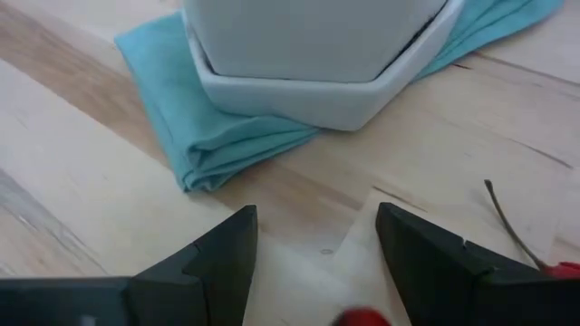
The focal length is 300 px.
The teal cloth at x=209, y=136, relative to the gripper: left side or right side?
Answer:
Left.
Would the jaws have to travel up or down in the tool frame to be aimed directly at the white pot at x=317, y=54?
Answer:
To aim directly at the white pot at x=317, y=54, the end effector must shift, in its own frame, up.
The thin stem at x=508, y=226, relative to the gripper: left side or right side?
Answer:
Right.
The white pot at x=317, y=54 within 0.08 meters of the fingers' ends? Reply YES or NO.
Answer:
YES.
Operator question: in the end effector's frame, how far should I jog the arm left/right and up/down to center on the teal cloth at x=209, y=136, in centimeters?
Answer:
It's 4.1 centimeters to the left and 2.7 centimeters up in the gripper's frame.
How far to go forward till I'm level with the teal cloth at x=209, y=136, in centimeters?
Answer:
Roughly 1.1 centimeters ahead of the tips.
